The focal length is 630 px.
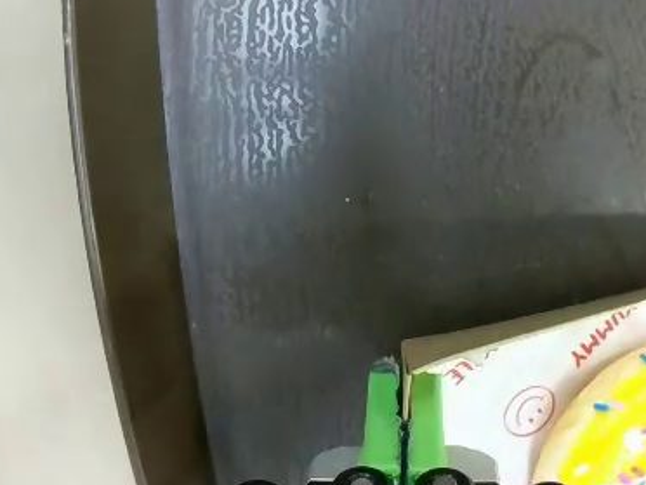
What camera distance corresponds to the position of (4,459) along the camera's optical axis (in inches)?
17.02

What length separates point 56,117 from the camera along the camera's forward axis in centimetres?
36.6

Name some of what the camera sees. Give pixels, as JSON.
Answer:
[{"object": "cardboard box", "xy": [514, 371]}]

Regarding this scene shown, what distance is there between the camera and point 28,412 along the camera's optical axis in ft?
1.38

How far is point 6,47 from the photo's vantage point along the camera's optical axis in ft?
1.16

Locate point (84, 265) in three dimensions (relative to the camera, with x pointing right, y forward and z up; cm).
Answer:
(-15.6, 39.2, -1.5)

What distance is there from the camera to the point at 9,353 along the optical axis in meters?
0.41

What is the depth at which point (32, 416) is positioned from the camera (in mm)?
422

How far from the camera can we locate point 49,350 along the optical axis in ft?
1.34

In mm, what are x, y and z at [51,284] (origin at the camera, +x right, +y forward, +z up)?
(-182, 395, -28)

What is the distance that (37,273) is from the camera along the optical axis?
39.3 cm
